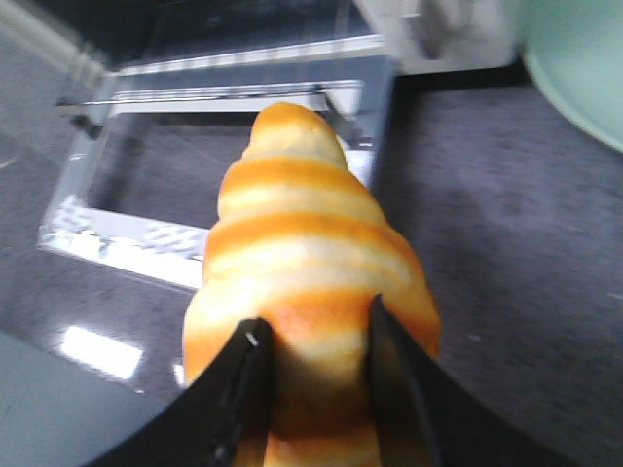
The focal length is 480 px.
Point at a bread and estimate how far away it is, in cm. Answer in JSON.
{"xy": [304, 247], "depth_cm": 10.9}
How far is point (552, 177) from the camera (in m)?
0.26
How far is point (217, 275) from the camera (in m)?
0.11
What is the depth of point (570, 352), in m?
0.22
